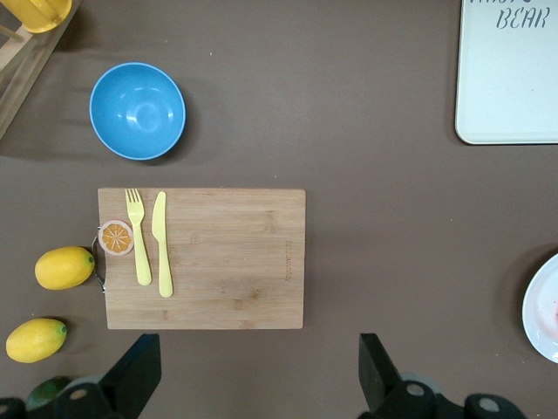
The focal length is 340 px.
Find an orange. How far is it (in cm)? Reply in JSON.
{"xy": [115, 233], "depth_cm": 54.0}
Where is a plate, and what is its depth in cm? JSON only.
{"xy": [541, 296], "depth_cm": 59.2}
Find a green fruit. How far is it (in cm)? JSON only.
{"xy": [45, 392], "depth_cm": 55.0}
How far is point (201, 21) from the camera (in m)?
0.515
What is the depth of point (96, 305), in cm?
57.2
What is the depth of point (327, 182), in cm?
55.8
